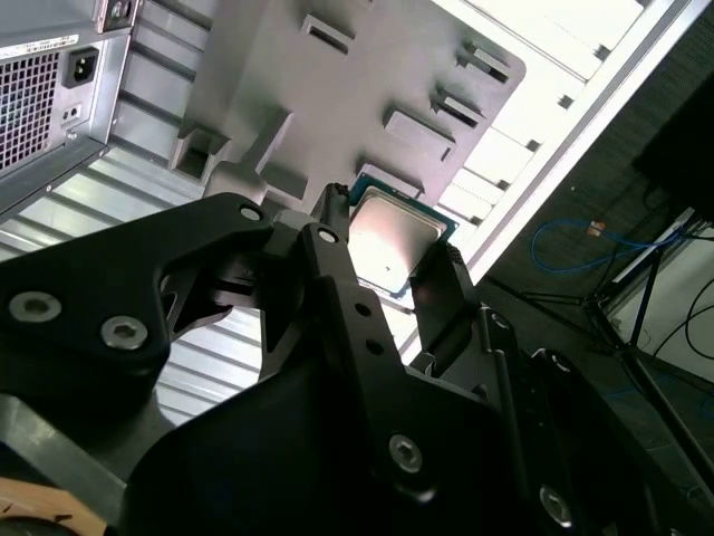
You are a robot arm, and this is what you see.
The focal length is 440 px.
What's the depth to the point at (557, 174)? Roughly is fine. Tell me briefly. -> Somewhere near 0.38m.
How far is the point at (541, 42) from me, looking through this camera? Roughly is fine. Answer in a sentence. -> The depth is 0.32m.
Could you check if the point at (244, 217) is closer to the camera than 0.06m? Answer yes or no. -> No
